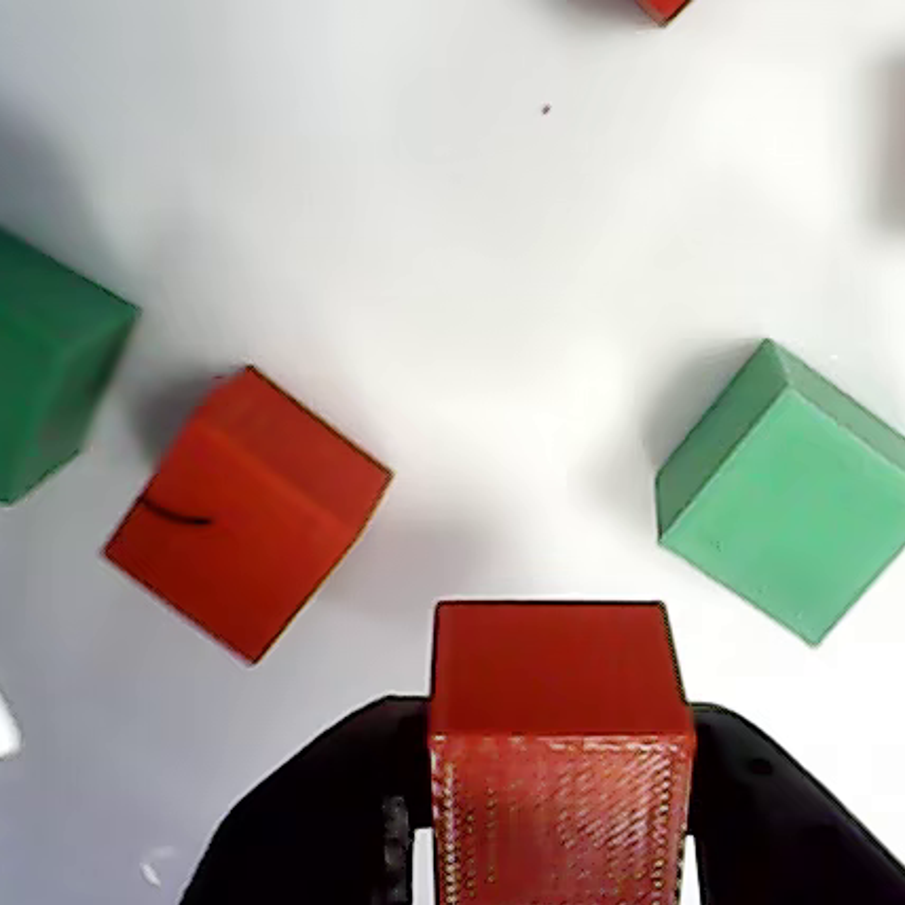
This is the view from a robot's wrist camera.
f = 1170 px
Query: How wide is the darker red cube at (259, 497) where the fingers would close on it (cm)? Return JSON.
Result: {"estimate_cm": 2.1}
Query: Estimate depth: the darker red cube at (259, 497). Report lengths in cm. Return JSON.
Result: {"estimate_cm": 11.9}
